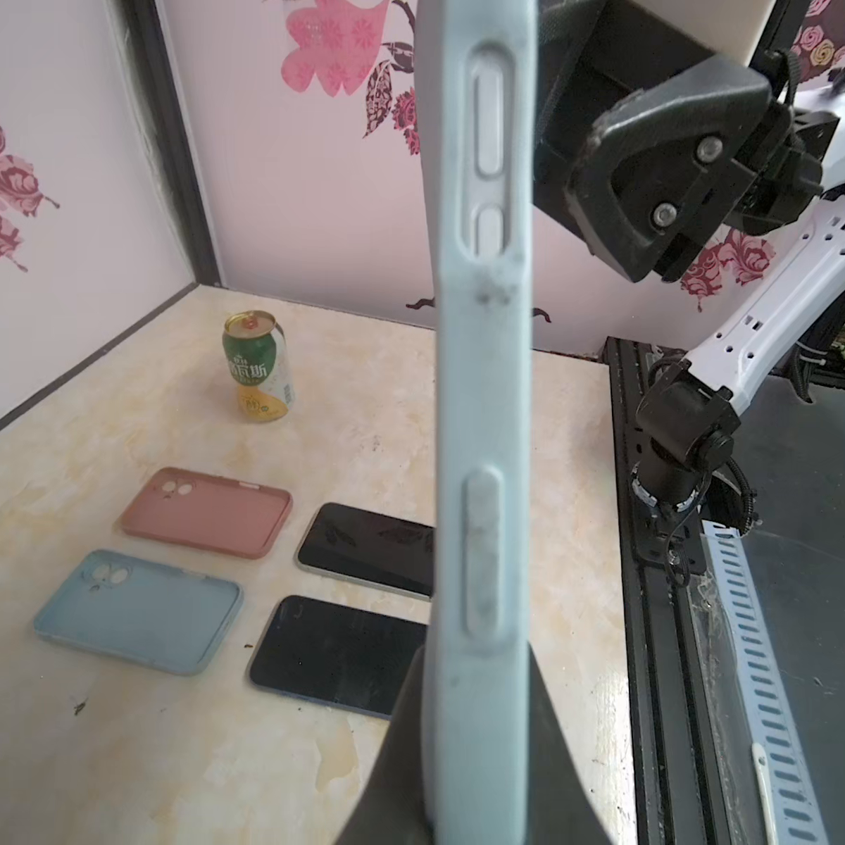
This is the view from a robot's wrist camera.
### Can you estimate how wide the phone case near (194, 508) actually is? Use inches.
3.0 inches

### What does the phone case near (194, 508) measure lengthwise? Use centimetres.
15.4 centimetres

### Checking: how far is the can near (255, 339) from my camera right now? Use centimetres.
52.0 centimetres

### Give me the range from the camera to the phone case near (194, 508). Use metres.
0.480 metres

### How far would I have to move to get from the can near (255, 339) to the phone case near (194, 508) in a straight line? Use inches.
7.0 inches

